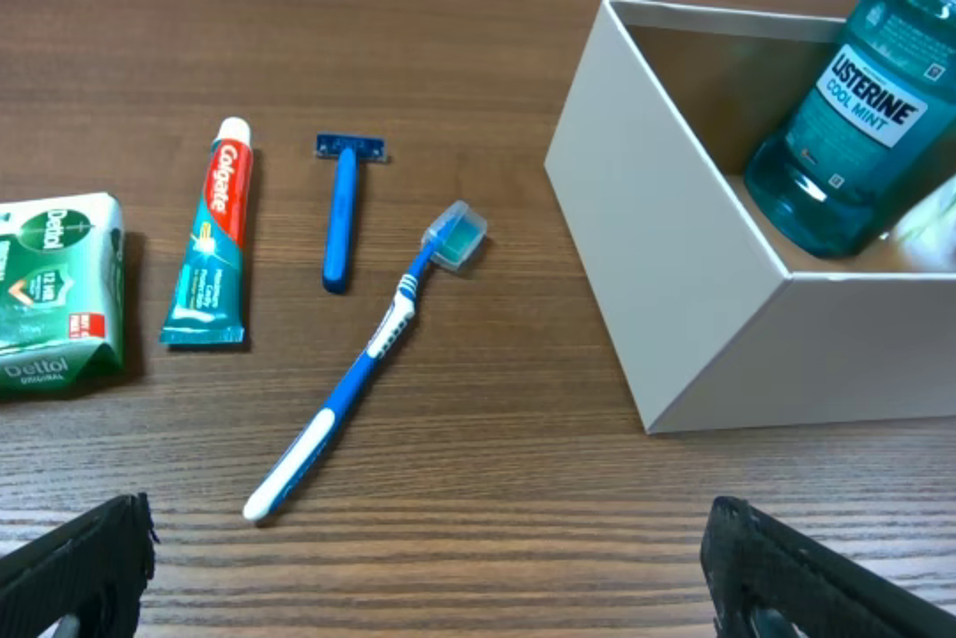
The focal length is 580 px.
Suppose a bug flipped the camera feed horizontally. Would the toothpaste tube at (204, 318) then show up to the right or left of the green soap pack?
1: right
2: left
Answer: 2
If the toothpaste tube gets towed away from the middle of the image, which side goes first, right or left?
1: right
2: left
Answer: 2
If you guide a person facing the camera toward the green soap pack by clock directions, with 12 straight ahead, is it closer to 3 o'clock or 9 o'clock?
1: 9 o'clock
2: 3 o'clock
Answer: 2
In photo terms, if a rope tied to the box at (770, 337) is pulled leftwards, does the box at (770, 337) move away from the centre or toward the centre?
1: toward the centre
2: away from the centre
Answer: 1
